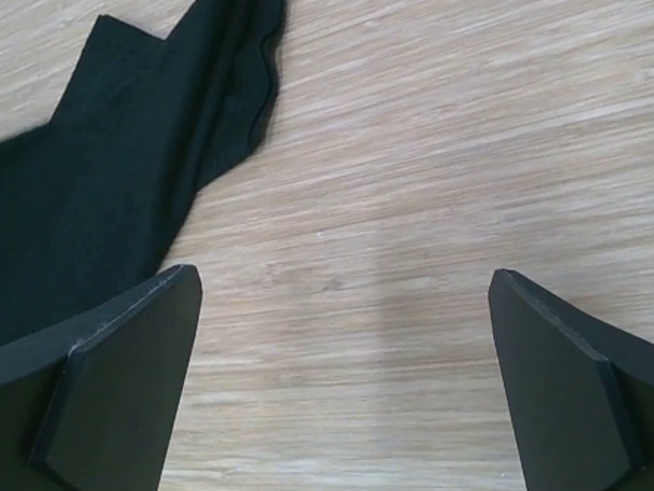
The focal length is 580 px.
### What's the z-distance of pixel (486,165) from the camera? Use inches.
Around 9.1 in.

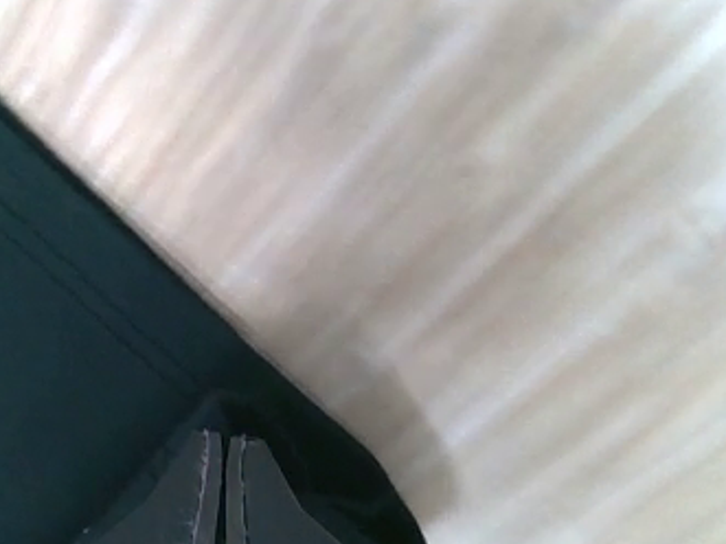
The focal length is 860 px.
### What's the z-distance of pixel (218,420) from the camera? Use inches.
Around 7.2 in.

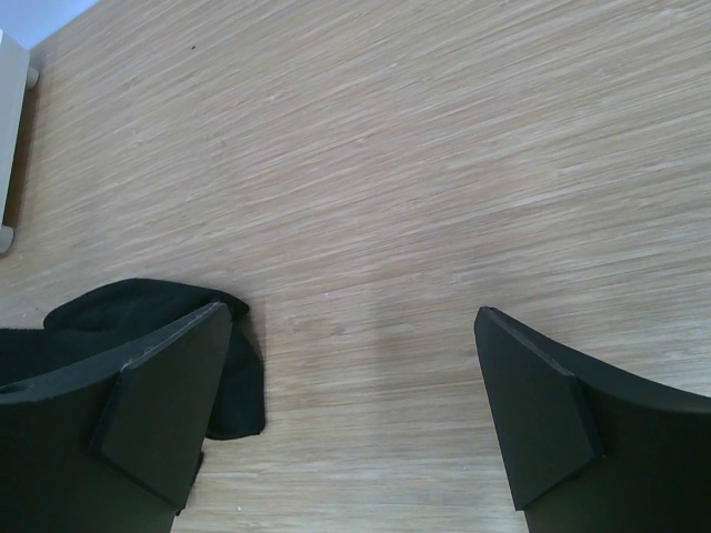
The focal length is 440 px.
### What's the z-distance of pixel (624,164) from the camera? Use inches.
Around 8.3 in.

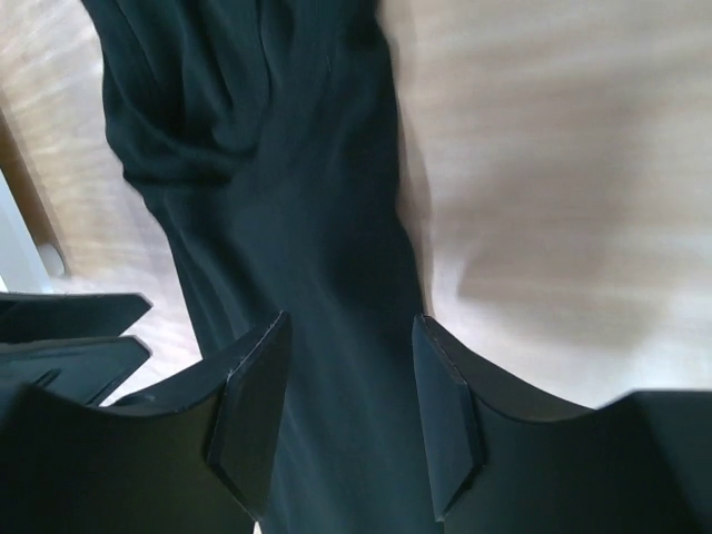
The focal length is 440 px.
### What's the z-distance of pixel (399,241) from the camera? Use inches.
Around 6.2 in.

